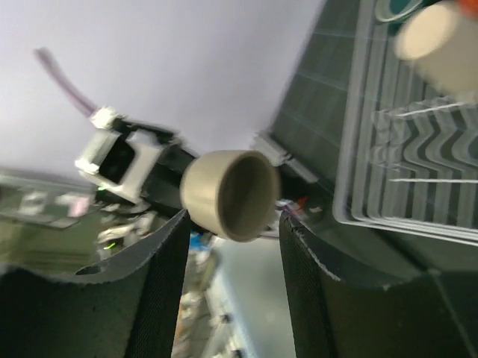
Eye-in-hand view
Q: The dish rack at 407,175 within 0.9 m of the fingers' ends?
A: Yes
